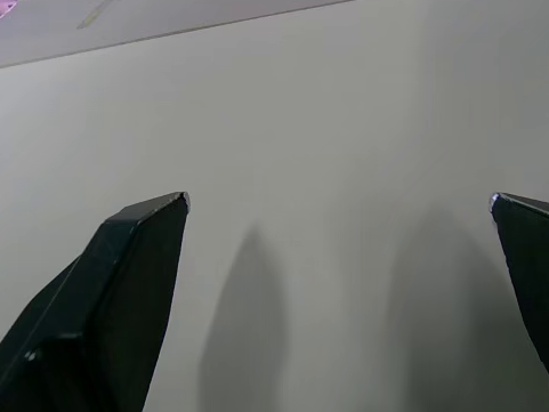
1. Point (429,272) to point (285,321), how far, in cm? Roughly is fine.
I get 4 cm.
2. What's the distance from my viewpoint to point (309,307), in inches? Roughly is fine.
Depth: 4 in.
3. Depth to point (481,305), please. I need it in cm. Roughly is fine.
That's 10 cm.
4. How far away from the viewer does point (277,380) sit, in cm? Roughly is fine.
Roughly 10 cm from the viewpoint.
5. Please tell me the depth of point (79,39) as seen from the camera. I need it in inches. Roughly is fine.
Estimated at 11 in.
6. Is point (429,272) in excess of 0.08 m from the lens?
yes
